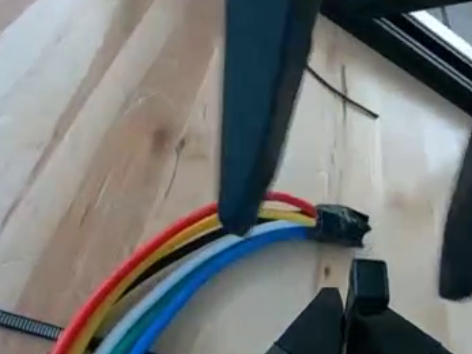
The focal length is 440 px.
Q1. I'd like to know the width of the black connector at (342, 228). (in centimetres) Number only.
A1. 2

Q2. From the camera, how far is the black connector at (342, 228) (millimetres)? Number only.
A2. 236

